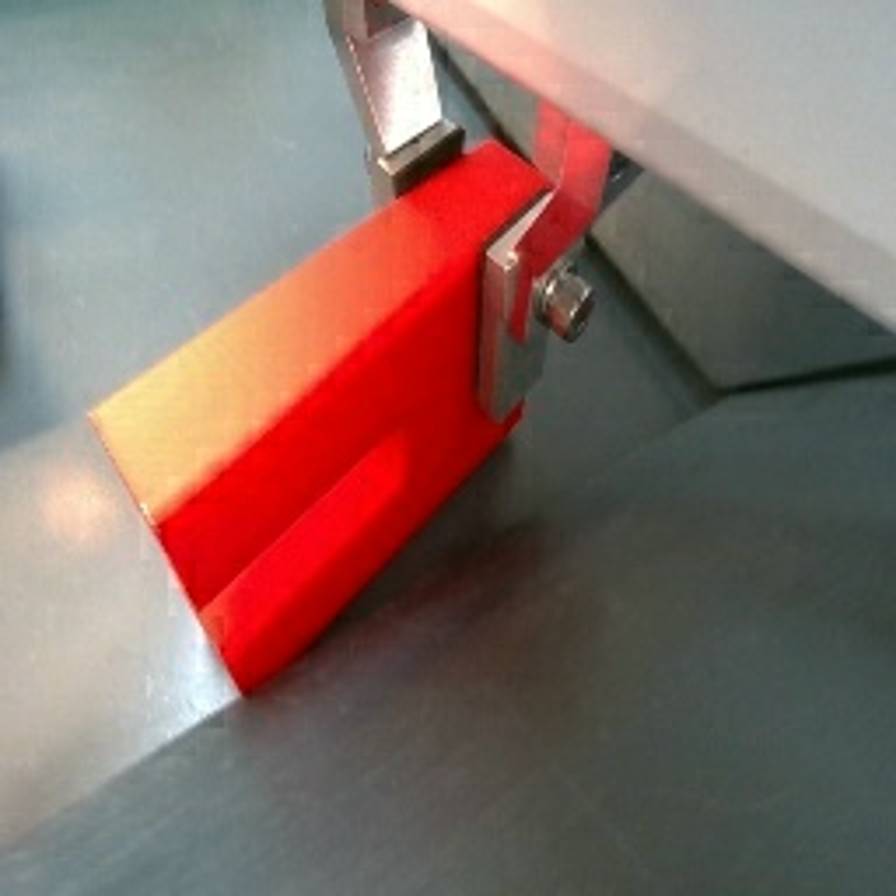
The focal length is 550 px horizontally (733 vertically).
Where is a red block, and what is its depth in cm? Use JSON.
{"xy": [278, 460], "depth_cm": 10.5}
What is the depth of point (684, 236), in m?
0.190
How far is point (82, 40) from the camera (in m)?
0.272
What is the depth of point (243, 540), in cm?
10.8
